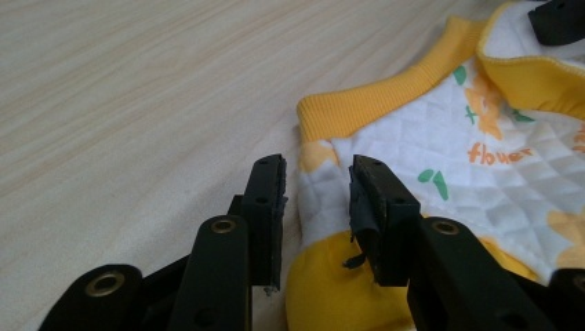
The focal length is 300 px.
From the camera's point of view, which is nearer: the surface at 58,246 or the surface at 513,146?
the surface at 58,246

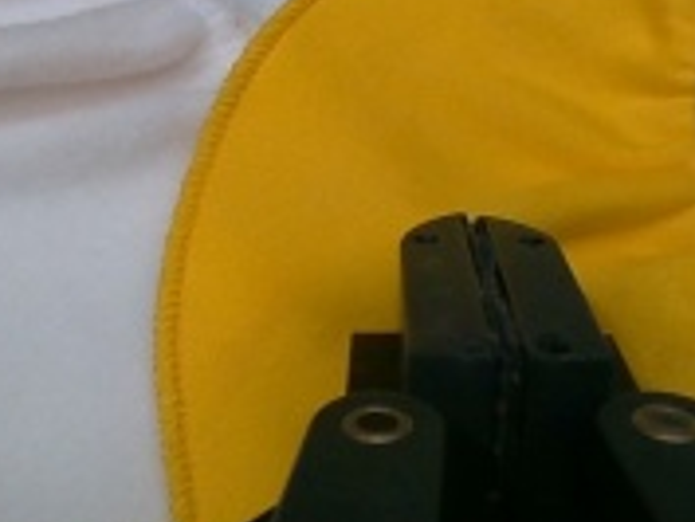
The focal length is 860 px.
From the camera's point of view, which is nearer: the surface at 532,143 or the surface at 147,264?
the surface at 532,143

